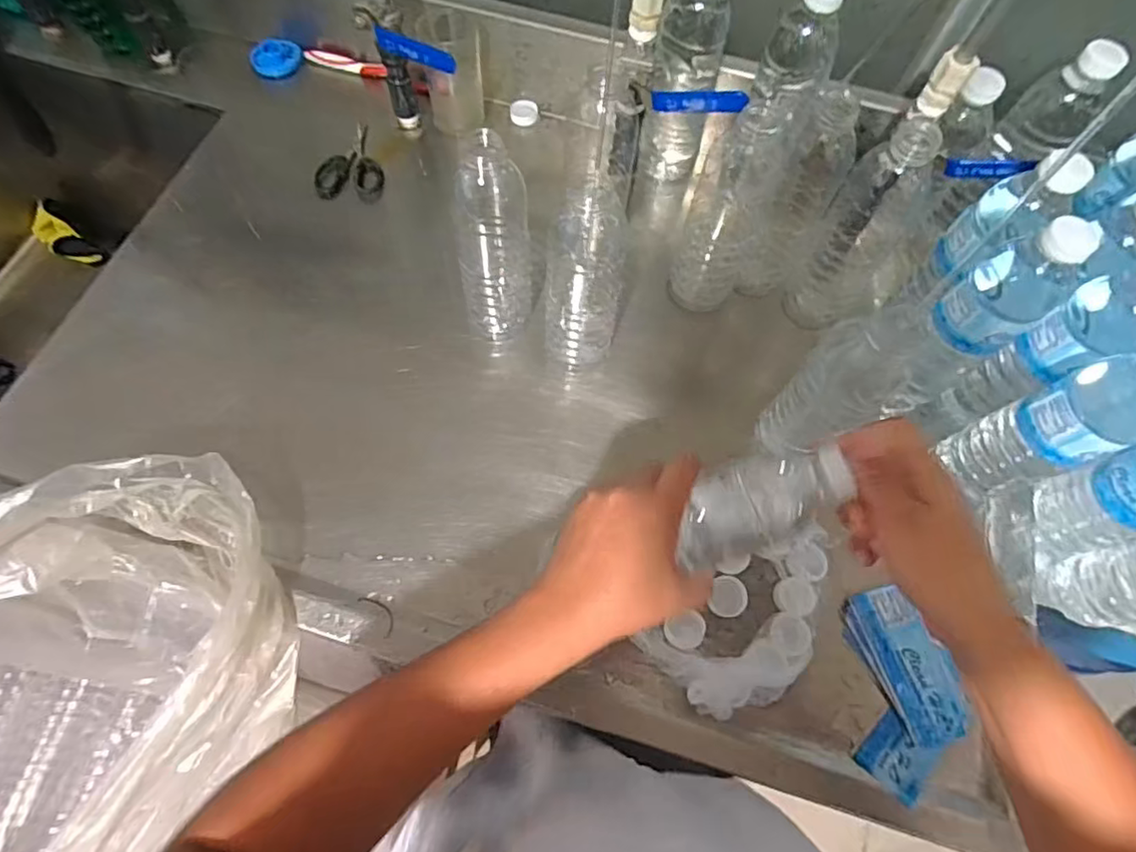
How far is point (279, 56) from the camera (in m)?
0.716
